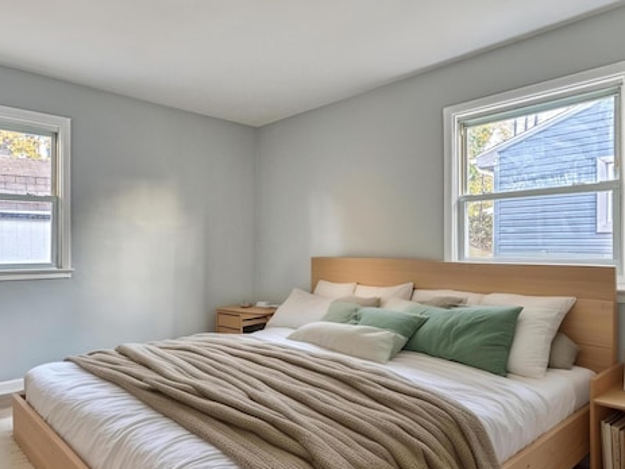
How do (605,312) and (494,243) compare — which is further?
(494,243)

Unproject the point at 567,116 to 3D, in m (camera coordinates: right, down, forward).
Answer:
(1.57, -0.73, 2.94)

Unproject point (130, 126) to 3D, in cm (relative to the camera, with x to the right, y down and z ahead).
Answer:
(-164, -97, 381)

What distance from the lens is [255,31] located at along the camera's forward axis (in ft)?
9.09

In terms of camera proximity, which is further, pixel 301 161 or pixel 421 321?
pixel 301 161

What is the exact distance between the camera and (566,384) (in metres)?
2.33

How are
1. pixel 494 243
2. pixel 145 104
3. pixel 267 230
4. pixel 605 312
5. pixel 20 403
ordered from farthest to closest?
pixel 267 230 → pixel 145 104 → pixel 494 243 → pixel 605 312 → pixel 20 403

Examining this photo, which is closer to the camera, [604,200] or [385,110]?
[604,200]

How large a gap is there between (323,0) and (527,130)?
63.5 inches

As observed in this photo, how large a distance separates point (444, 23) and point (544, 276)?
163cm

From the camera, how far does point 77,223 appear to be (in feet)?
11.3

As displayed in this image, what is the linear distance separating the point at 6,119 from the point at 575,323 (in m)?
4.06

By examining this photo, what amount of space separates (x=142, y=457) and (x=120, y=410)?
36 cm

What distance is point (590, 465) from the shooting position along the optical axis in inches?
91.3

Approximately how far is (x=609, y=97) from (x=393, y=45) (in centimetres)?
130

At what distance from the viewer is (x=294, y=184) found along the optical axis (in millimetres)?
4457

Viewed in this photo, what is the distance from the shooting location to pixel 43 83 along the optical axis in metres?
3.29

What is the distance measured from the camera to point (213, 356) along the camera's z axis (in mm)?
2200

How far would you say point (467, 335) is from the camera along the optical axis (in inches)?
98.9

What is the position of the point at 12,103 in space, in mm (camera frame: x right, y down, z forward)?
(-2267, -992, 3122)

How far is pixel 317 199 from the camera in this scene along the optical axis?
4.25 metres

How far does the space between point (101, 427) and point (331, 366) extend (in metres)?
1.01

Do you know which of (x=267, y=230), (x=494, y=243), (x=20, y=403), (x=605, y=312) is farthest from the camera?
(x=267, y=230)
